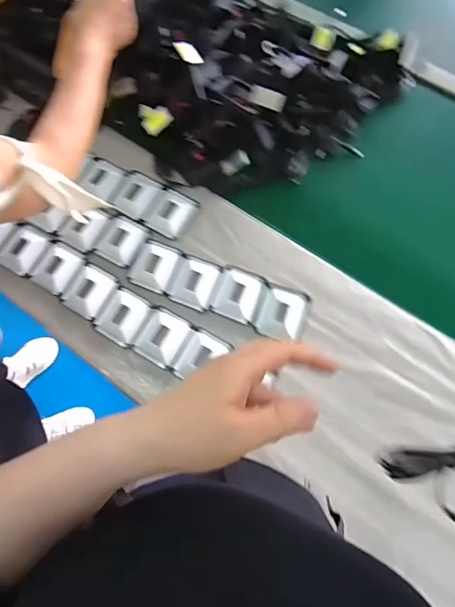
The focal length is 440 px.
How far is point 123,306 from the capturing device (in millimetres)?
664

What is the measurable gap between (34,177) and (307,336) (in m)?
0.433

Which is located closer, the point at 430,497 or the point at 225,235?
the point at 430,497

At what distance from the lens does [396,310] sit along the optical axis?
68.8cm

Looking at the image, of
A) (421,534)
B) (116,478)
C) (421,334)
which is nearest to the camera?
(116,478)

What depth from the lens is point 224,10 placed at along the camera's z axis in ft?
2.540

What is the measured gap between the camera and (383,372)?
661 mm

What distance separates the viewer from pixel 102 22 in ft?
1.949

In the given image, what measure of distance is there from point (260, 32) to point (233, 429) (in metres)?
0.768

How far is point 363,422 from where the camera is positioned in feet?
2.105

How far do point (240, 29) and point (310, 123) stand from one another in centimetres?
21.8

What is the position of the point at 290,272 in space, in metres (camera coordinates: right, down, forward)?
(0.095, -0.049, 0.689)

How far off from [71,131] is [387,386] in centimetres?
54.6

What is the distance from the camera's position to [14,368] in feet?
4.343

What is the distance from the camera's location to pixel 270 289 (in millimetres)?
681

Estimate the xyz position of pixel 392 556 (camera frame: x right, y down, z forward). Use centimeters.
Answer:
(20.8, 32.0, 59.9)

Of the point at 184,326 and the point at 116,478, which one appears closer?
the point at 116,478

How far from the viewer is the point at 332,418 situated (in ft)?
2.108

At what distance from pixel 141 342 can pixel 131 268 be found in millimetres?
120

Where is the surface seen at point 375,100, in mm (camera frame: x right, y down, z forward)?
(259, -357, 788)

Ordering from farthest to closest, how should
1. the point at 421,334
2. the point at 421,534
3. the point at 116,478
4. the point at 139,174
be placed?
the point at 139,174
the point at 421,334
the point at 421,534
the point at 116,478

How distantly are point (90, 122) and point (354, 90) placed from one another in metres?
0.466

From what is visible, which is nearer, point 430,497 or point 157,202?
point 430,497
